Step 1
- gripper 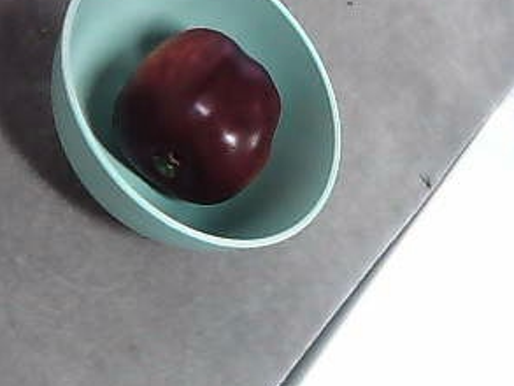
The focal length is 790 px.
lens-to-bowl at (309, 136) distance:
34.8 centimeters
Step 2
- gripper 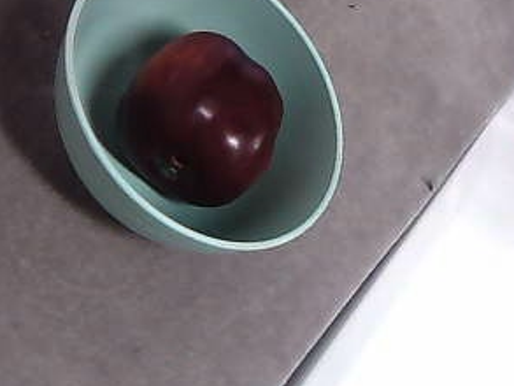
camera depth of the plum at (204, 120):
30.7 centimeters
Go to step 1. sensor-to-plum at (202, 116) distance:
30.6 centimeters
